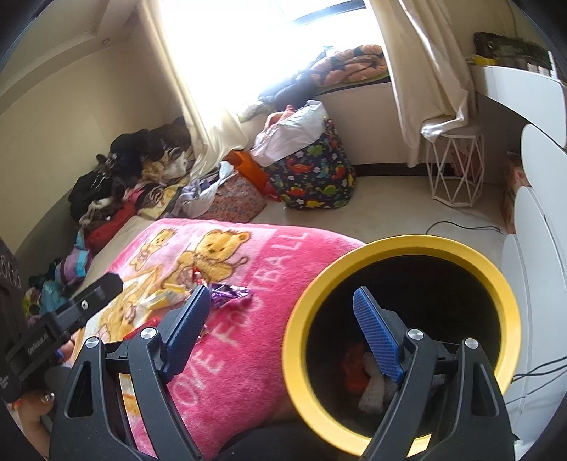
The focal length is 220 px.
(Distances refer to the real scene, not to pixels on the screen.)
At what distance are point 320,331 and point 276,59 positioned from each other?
193.6 cm

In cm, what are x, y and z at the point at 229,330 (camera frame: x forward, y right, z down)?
(29.3, -7.9, 14.5)

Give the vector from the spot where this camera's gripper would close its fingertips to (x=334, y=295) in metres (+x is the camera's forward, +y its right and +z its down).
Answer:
(0.143, 0.068, 0.045)

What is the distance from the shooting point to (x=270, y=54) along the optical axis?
1367 millimetres

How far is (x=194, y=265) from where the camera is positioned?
0.451 metres

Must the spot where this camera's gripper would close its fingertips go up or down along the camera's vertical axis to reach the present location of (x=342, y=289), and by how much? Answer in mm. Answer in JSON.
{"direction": "down", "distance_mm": 40}

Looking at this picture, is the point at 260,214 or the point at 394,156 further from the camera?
the point at 260,214

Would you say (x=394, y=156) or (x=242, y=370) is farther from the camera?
(x=394, y=156)

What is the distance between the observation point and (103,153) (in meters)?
1.687

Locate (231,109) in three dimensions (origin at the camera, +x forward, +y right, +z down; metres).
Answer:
(1.548, -0.418, -1.009)

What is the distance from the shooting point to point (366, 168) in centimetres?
140.8

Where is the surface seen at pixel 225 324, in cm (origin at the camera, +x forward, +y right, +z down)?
(30.4, -8.6, 14.0)

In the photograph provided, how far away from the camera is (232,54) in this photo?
150.0cm

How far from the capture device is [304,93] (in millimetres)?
1194

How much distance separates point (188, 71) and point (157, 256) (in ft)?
5.371

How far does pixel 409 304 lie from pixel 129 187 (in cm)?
191.1

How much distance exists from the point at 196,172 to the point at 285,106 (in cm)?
89.5

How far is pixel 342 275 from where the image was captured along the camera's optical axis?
27.7 centimetres

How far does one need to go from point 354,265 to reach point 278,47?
1876 mm

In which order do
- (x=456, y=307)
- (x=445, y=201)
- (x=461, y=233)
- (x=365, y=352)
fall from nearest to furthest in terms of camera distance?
(x=456, y=307) → (x=365, y=352) → (x=461, y=233) → (x=445, y=201)

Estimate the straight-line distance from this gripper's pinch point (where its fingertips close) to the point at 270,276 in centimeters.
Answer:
22.4

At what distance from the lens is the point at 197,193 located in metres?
1.392

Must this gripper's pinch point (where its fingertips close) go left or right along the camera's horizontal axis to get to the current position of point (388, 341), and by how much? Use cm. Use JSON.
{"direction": "right", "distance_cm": 4.1}

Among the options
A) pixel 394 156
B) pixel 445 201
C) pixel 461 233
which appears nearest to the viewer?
pixel 461 233

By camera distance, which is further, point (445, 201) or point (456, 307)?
point (445, 201)

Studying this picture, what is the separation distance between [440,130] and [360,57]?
65.8 cm

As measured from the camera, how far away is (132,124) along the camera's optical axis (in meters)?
1.891
